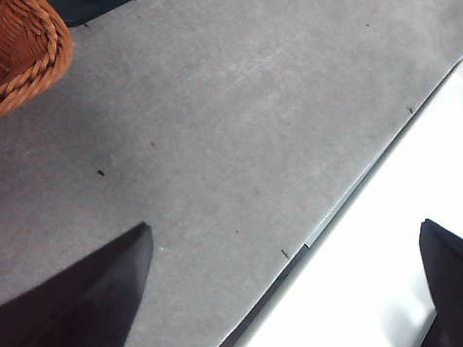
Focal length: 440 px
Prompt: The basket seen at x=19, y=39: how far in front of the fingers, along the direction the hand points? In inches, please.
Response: In the gripper's forward direction, the gap from the tips to the basket seen at x=19, y=39 measures 7.6 in.

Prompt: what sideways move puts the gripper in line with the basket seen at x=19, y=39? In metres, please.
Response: Measured left/right from the fingertips, the basket seen at x=19, y=39 sits 0.179 m left.

